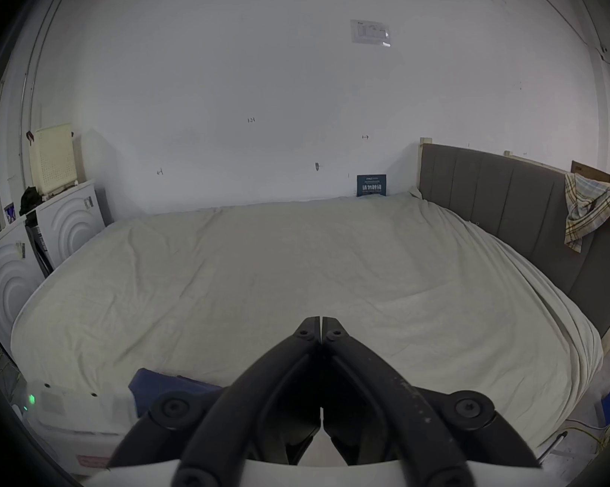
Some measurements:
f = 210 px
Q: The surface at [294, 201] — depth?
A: around 1.182m
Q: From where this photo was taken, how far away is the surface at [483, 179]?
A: around 0.530m
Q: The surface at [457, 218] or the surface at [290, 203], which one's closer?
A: the surface at [457, 218]
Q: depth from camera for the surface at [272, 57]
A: around 0.808m
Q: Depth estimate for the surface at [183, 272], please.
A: around 0.572m
